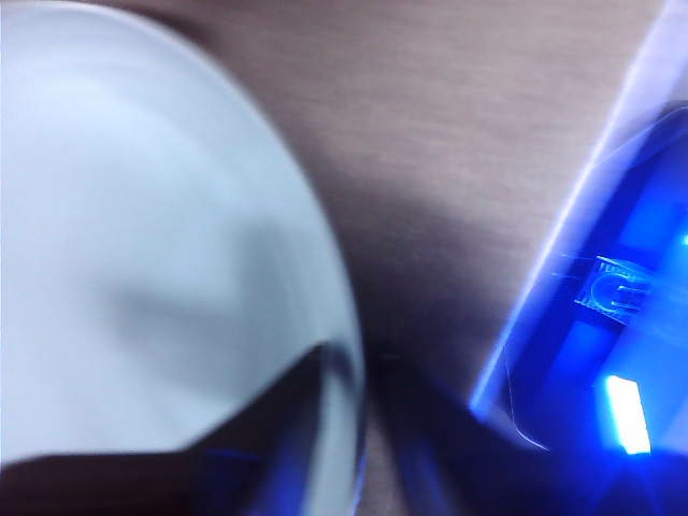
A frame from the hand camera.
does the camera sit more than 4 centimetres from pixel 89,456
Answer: yes
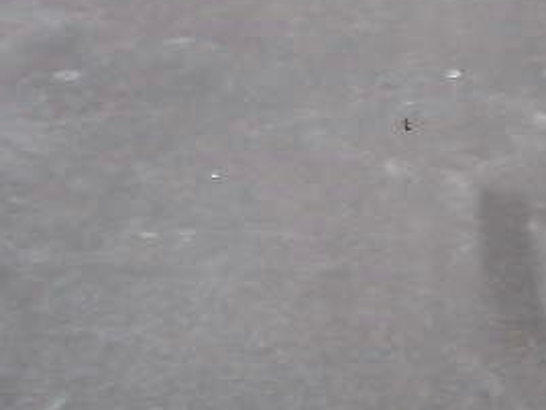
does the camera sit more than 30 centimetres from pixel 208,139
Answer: yes
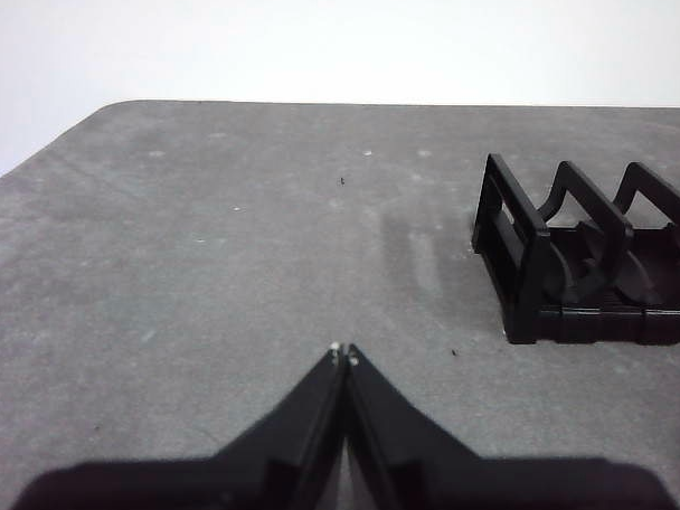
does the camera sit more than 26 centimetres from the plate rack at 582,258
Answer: yes
